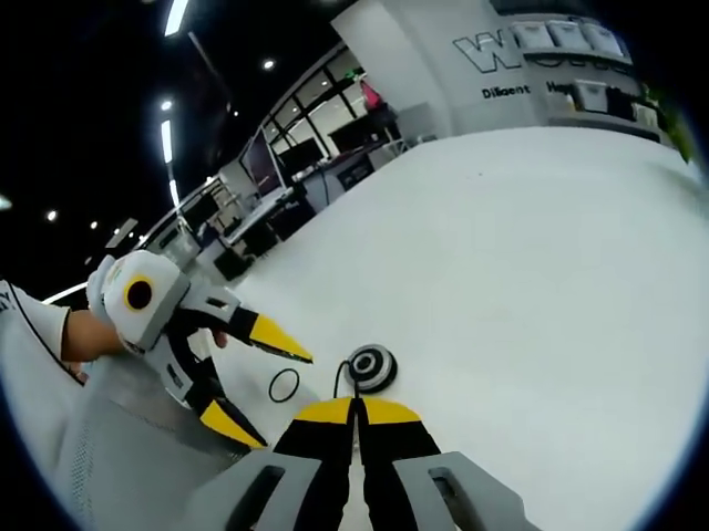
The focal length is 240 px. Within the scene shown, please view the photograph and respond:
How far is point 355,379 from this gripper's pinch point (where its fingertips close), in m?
0.05

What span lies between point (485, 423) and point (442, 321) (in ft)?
0.33

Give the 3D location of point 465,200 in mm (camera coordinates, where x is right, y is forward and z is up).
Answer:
(183, 349, 137)

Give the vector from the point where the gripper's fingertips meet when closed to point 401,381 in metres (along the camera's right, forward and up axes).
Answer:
(0.031, 0.049, -0.018)

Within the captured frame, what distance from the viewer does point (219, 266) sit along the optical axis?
3240 millimetres

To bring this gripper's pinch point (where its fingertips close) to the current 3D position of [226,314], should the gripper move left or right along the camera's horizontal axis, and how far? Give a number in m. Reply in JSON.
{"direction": "left", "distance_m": 0.105}

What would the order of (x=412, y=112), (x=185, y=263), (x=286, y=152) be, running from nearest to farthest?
1. (x=412, y=112)
2. (x=286, y=152)
3. (x=185, y=263)

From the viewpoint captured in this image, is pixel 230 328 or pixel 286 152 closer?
pixel 230 328

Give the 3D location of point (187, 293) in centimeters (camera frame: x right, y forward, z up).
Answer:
(-14.7, 16.5, -1.0)

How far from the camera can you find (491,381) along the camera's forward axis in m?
0.14

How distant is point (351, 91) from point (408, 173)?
324.4cm

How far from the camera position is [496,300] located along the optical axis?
0.606 ft

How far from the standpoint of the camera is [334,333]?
0.26m

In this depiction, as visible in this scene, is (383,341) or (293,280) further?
(293,280)

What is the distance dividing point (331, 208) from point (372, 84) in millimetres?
2178

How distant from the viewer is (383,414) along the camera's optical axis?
0.08 meters

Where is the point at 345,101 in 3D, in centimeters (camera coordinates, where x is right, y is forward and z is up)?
(-19.1, 283.0, 279.3)

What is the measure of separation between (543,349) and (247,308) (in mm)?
465

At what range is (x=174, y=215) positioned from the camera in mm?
3976

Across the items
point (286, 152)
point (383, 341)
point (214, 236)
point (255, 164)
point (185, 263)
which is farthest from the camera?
point (185, 263)

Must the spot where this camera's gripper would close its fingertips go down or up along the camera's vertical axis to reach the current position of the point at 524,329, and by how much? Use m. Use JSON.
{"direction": "up", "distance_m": 0.024}

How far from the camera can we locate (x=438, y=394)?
0.15 meters

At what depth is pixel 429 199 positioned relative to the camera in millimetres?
418

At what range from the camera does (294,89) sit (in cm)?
281.2

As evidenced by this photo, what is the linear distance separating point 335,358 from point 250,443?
12.5 cm

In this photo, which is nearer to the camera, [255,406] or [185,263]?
[255,406]

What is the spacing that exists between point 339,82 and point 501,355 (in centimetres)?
398.6
